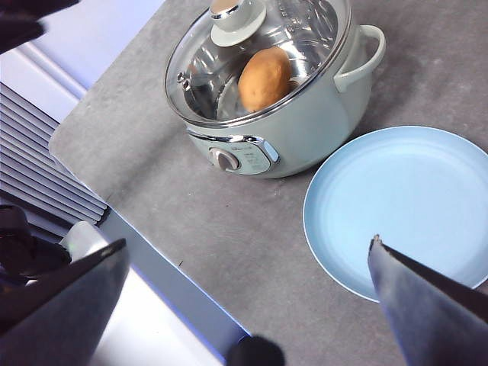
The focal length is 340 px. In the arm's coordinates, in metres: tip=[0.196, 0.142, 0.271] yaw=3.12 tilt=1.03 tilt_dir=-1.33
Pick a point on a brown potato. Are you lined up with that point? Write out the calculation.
Brown potato: pixel (265, 78)
Where the gripper would land if lowered straight down: (351, 352)
Error right in the picture ≈ -0.042 m
Error up in the picture ≈ 0.291 m
Picture right, in the arm's axes = (cos(yaw), sin(yaw)) = (cos(3.12), sin(3.12)) = (-1.000, 0.022)
Picture up, in the arm's axes = (-sin(yaw), cos(yaw)) = (-0.022, -1.000)
Move = error right · picture right + error up · picture up = -0.042 · (-1.000, 0.022) + 0.291 · (-0.022, -1.000) = (0.036, -0.292) m
New position = tip + move = (0.196, 0.142) + (0.036, -0.292) = (0.232, -0.150) m
Length of the move = √(0.036² + (-0.292)²) = 0.294 m
Lined up (within 0.02 m)? 0.294 ≥ 0.02, so no
